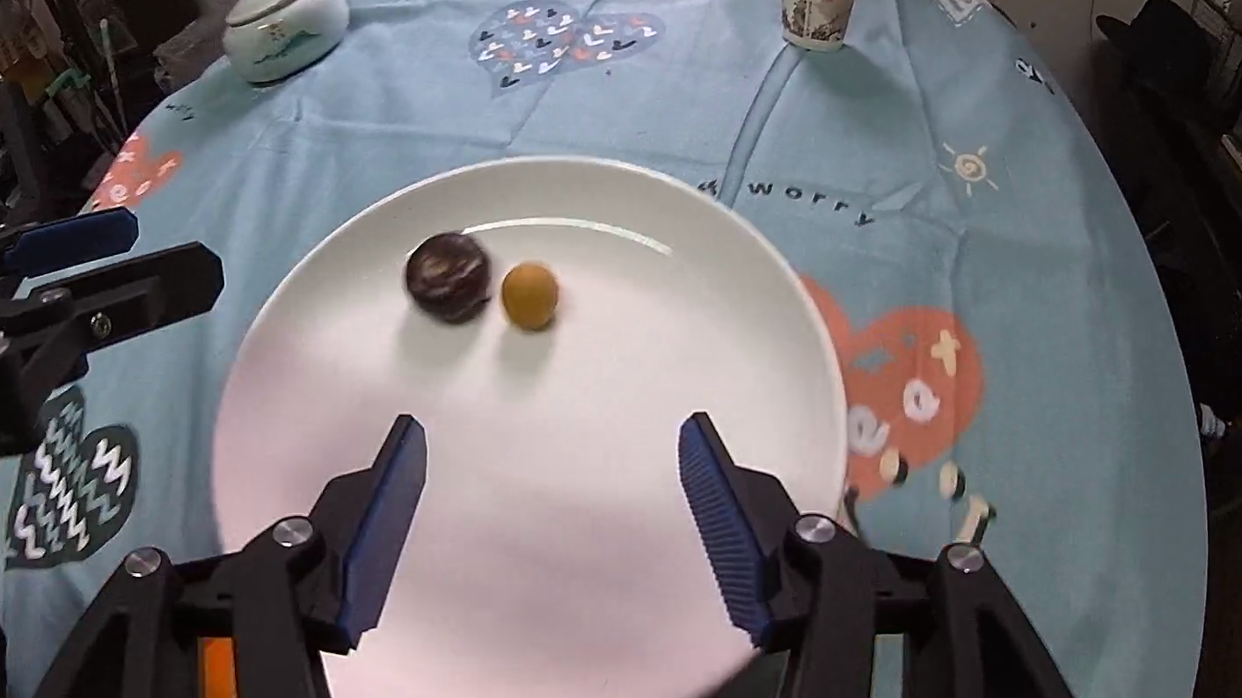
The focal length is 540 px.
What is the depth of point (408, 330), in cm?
25.1
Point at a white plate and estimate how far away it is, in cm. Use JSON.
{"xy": [528, 594], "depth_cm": 17.3}
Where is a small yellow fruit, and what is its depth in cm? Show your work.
Pixel: (529, 295)
Edge pixels: (529, 262), (529, 332)
Size in pixels = 332 - 262 = 70 px
Physical size ~ 3.1 cm
Distance from the camera = focal length * physical size / size in pixels = 540 * 3.1 / 70 = 23.9 cm
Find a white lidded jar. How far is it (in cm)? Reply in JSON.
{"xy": [286, 25], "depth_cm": 42.3}
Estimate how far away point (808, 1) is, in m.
0.329
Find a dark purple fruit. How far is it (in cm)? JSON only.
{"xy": [449, 278], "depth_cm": 23.6}
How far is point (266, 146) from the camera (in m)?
0.388
